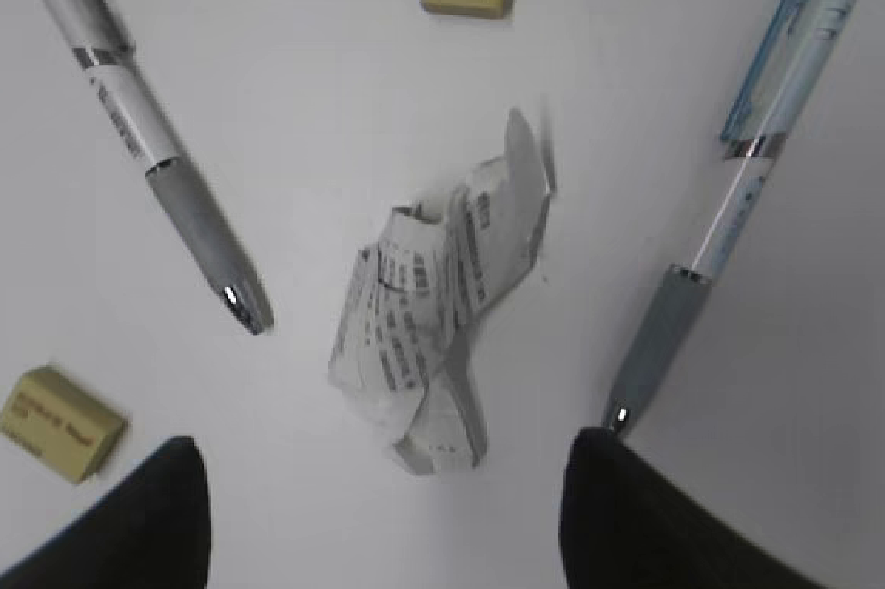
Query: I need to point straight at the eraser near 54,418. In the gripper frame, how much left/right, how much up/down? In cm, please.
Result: left: 9.7 cm, then down: 4.4 cm
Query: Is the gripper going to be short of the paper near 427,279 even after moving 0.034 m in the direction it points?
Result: yes
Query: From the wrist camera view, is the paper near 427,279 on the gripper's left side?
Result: no
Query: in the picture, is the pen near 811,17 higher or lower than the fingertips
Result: higher
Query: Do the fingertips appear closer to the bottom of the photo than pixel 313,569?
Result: no
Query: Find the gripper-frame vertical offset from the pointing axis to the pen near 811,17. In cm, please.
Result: up: 6.6 cm
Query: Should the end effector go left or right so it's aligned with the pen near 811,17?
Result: right
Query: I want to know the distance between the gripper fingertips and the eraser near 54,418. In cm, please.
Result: approx. 14.5 cm
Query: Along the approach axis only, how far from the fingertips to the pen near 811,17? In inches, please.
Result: approx. 3.8 in
